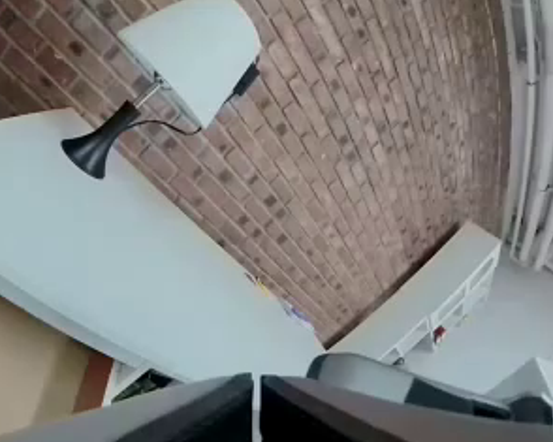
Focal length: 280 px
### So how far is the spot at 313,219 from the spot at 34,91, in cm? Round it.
104cm

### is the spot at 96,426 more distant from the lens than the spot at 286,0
no

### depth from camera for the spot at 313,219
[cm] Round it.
118cm

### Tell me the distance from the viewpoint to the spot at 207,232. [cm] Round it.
98cm

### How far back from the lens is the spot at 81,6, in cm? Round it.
51cm

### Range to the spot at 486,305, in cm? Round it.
233cm

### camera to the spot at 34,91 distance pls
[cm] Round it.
54cm

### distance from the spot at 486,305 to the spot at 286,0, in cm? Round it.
292cm

